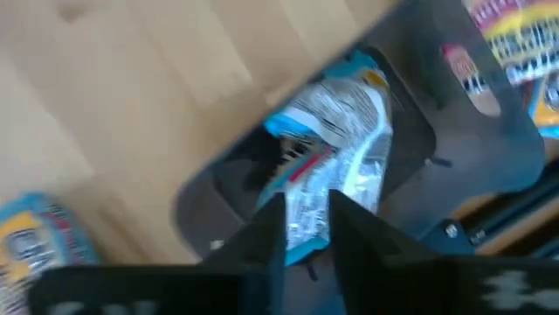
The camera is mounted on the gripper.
pixel of the dark tray:
(472, 150)
camera range to the light blue packet located at (336, 157) (metres):
0.157
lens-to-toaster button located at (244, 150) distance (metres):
not found
